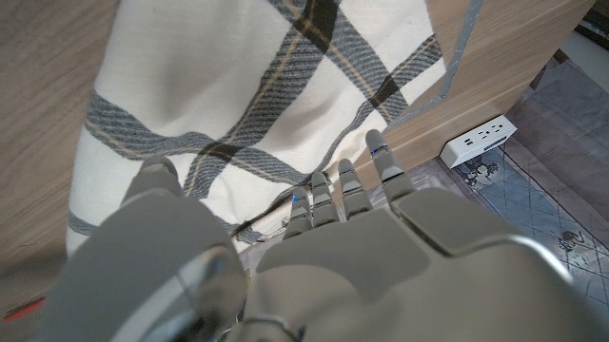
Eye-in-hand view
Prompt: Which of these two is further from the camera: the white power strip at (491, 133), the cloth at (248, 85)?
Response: the white power strip

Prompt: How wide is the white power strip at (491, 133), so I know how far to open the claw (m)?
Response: roughly 0.056 m

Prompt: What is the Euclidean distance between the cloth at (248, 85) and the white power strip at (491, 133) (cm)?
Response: roughly 58.6 cm

